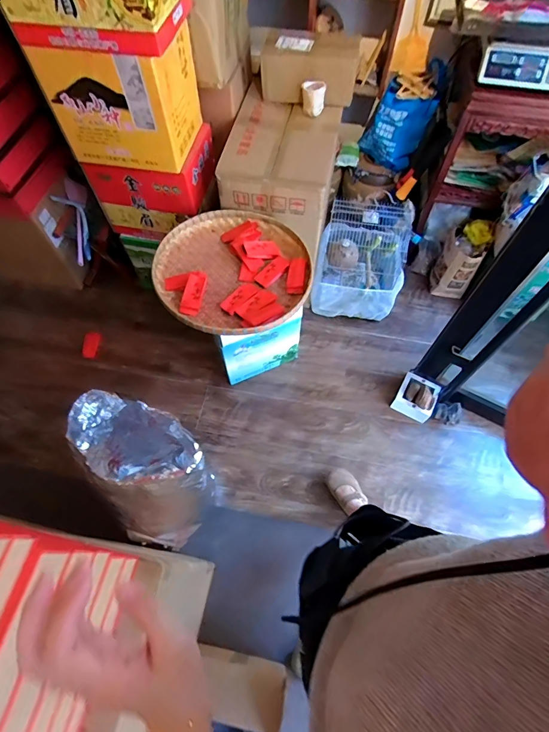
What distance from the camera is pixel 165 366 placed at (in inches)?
63.42

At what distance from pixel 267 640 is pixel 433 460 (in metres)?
0.826

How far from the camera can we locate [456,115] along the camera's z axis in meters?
1.551

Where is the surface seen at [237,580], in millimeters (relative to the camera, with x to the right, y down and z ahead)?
(-124, 713, 1246)

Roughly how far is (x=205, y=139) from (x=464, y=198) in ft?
3.537

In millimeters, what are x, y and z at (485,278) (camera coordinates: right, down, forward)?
(626, -258, 1110)

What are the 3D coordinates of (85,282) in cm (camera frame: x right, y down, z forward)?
(-88.6, -39.2, 175.9)

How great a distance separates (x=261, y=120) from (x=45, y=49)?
72.1 cm

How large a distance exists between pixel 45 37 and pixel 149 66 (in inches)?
11.07

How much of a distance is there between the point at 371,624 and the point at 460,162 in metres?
1.754

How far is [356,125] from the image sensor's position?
70.09 inches

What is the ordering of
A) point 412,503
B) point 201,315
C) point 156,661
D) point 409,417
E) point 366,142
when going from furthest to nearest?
point 366,142 → point 409,417 → point 412,503 → point 201,315 → point 156,661

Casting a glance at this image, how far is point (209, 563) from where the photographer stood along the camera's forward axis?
4.021 ft

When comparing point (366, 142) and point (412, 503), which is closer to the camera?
point (412, 503)

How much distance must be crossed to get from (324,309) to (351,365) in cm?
29.3

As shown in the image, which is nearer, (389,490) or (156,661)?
(156,661)

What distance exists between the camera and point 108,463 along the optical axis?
128.3 cm

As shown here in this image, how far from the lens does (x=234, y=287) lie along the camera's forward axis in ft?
4.003

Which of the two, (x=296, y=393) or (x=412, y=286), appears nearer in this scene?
(x=296, y=393)

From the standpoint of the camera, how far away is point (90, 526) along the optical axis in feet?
4.673

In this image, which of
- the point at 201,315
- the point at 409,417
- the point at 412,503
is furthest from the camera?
the point at 409,417

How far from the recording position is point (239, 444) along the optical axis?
142.5 cm

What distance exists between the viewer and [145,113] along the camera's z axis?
111.0 cm
